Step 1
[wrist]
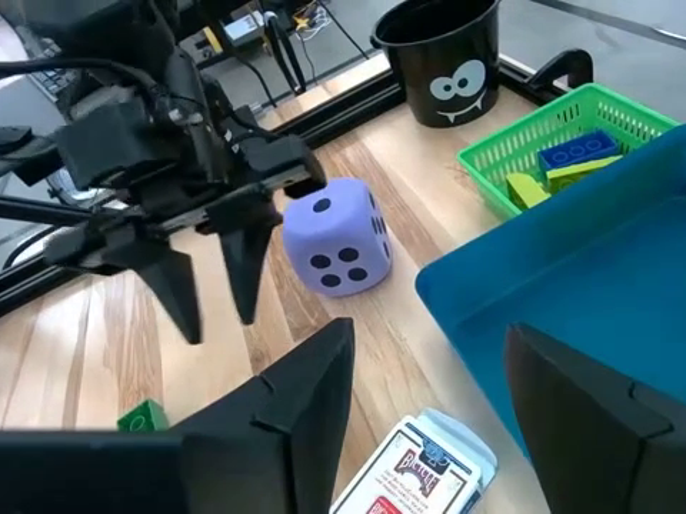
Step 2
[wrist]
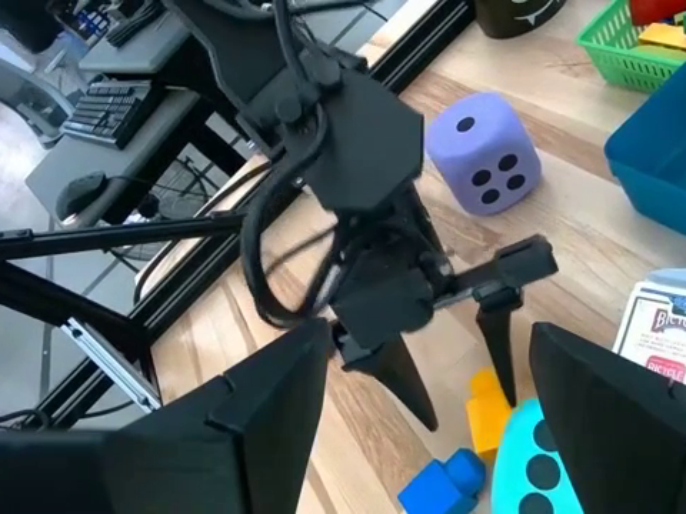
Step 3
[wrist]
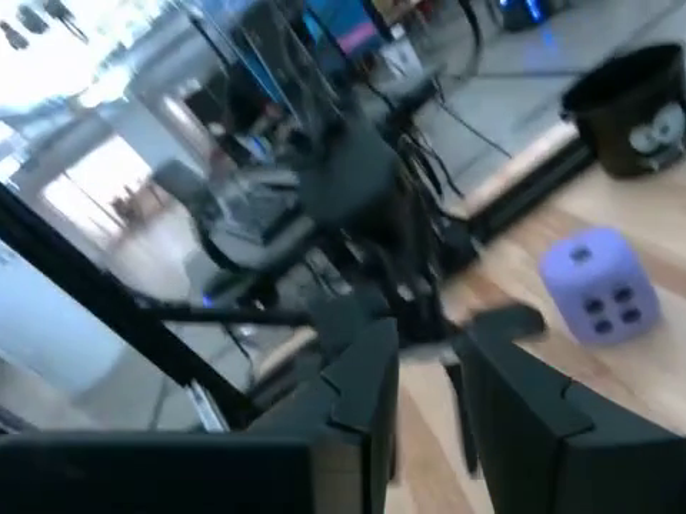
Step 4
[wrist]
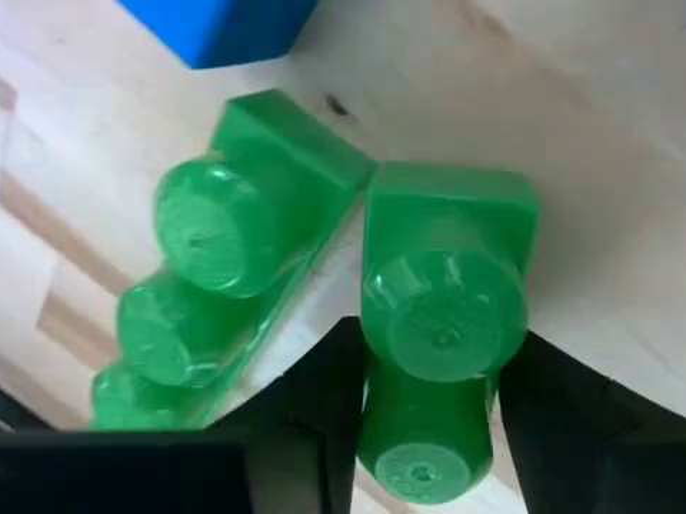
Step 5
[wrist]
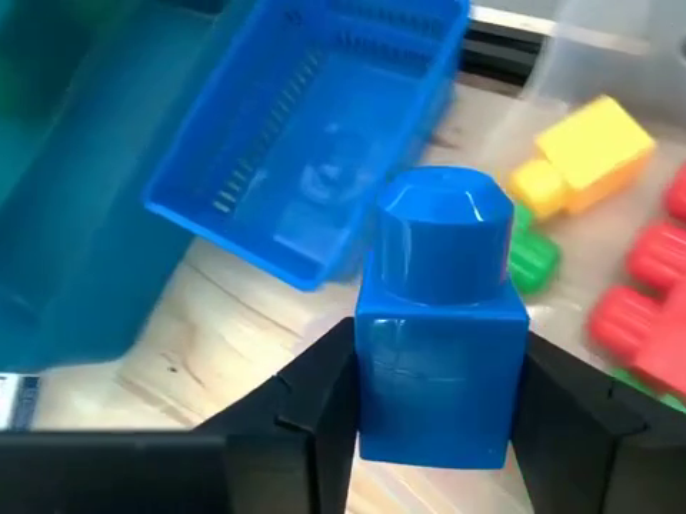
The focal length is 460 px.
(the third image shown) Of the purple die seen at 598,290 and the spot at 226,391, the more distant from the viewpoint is the spot at 226,391.
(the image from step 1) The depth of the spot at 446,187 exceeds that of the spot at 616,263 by 14.1 centimeters.
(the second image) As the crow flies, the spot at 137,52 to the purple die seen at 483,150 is 87.9 centimeters.
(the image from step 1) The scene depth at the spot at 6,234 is 291.6 centimeters.
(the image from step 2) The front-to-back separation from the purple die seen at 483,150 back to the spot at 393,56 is 27.4 centimeters.
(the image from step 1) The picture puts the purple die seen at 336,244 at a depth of 38.7 centimeters.
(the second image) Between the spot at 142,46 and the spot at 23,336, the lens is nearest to the spot at 142,46.
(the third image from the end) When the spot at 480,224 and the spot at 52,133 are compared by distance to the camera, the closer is the spot at 480,224.
